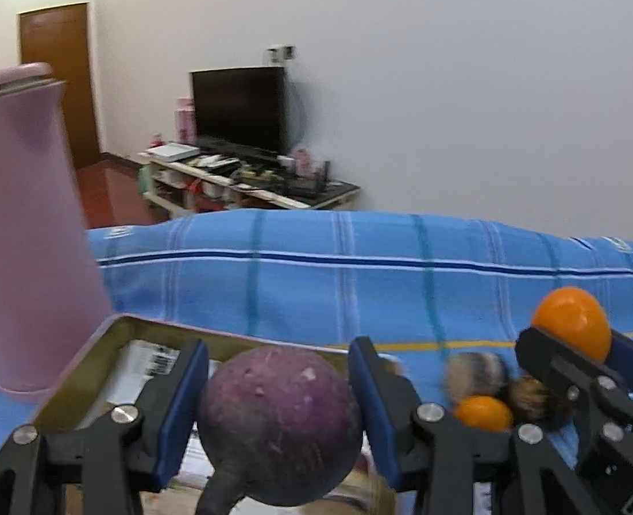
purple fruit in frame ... yes
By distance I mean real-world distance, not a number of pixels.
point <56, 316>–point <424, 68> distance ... 143.2cm
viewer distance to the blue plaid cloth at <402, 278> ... 30.8cm
